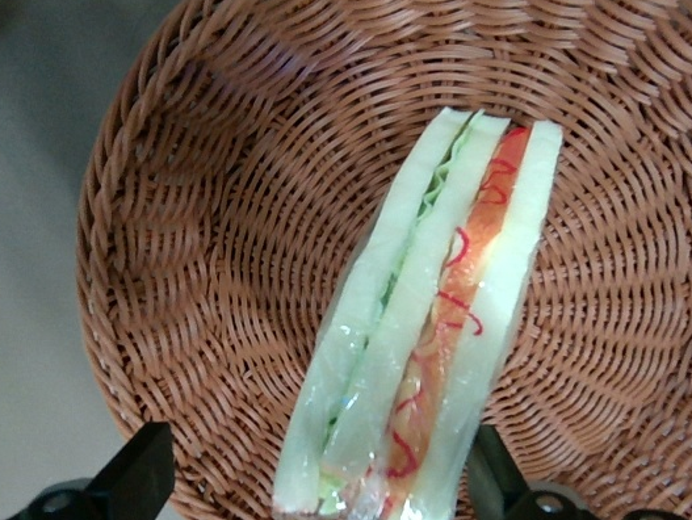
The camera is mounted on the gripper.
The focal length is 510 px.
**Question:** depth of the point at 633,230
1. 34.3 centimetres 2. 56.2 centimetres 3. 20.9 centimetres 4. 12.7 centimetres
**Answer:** 3. 20.9 centimetres

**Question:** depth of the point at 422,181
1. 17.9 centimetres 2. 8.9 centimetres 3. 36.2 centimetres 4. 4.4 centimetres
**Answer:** 1. 17.9 centimetres

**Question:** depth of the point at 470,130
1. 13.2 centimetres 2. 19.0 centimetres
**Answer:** 2. 19.0 centimetres

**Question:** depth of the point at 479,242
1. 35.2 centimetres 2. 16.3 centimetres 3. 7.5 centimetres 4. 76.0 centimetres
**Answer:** 2. 16.3 centimetres

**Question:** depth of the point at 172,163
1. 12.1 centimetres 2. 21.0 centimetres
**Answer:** 2. 21.0 centimetres

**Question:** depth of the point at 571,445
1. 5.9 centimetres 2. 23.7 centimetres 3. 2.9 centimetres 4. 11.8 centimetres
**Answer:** 2. 23.7 centimetres

